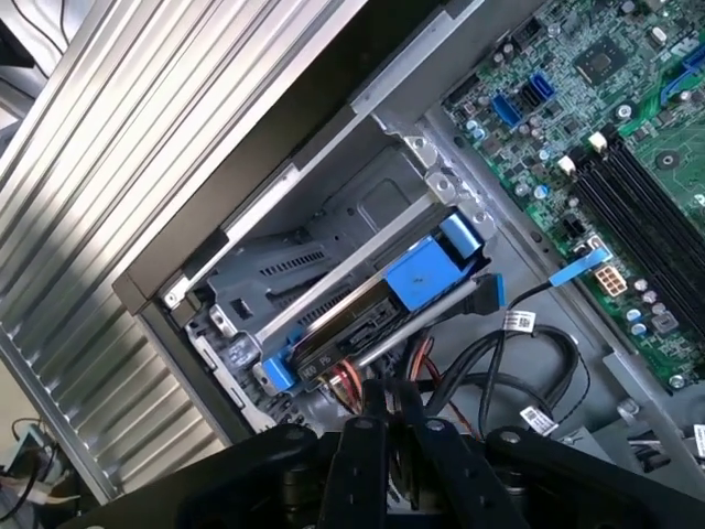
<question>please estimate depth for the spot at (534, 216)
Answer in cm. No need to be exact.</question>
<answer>~29 cm.</answer>
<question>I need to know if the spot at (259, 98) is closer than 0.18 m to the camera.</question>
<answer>No.</answer>
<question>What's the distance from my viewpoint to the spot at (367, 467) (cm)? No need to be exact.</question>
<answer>~9 cm.</answer>
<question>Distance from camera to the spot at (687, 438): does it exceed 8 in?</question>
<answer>Yes.</answer>
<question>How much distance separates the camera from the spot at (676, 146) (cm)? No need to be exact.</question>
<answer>~26 cm.</answer>
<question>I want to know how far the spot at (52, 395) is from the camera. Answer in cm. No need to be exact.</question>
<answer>~51 cm.</answer>
